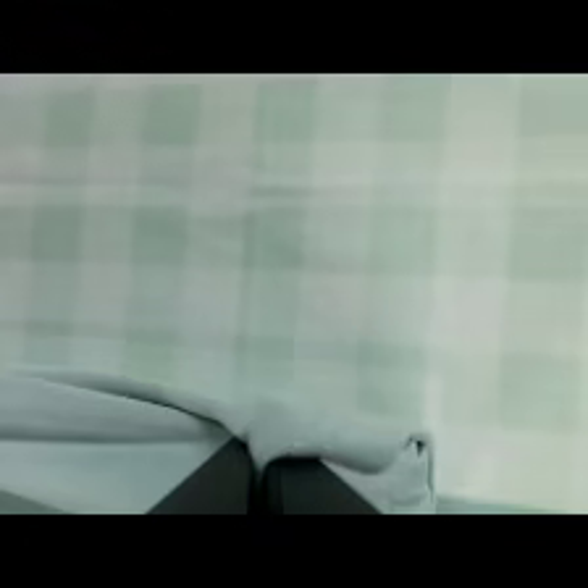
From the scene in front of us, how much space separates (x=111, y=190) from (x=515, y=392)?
290 mm

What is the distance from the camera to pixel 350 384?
14.40 inches

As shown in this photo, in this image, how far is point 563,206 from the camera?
337 millimetres

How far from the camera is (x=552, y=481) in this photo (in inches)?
13.12

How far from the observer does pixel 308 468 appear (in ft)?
0.515

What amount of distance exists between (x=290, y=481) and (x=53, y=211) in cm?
34.0

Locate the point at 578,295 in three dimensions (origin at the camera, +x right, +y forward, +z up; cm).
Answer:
(17.8, 33.2, 1.7)

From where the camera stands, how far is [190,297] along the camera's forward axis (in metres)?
0.398

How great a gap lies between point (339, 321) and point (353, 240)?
51mm

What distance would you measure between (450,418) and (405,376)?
0.035 metres

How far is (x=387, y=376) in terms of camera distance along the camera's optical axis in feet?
1.181

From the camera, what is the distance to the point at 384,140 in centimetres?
36.6

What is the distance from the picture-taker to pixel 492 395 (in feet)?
1.124

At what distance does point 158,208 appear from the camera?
0.407 meters

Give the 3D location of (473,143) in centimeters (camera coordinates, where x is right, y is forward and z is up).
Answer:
(12.7, 35.1, 10.7)

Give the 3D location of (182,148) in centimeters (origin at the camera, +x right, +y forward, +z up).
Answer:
(-4.9, 40.3, 12.0)

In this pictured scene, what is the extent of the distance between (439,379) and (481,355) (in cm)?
2.7
